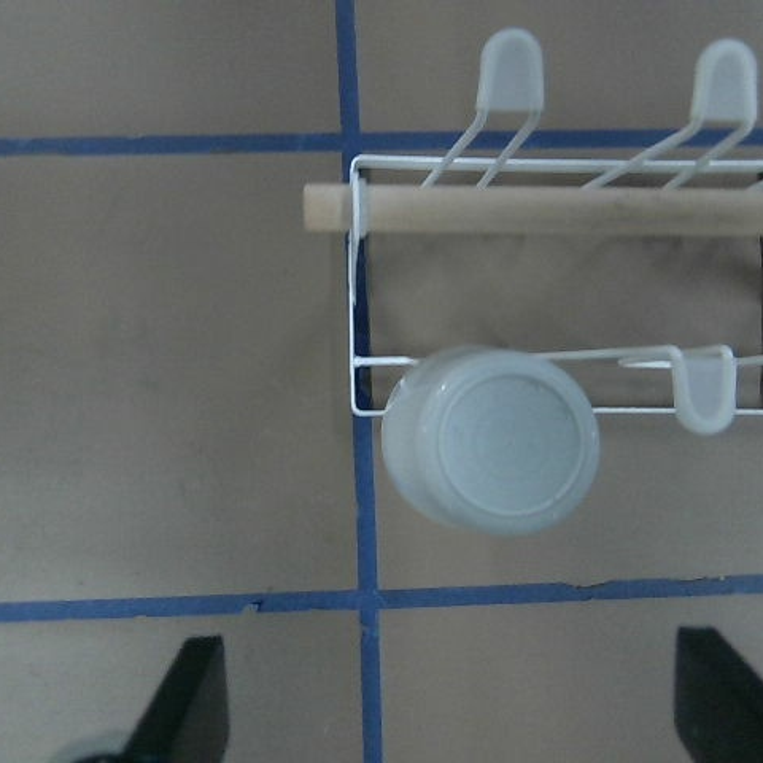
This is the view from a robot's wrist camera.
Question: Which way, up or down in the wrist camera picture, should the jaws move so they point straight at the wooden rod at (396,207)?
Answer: Up

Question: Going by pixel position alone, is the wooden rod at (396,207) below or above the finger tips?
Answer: Above

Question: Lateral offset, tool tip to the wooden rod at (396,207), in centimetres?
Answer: Left by 1.0 cm

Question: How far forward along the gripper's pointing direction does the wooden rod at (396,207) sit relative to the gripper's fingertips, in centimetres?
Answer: 5.7 cm

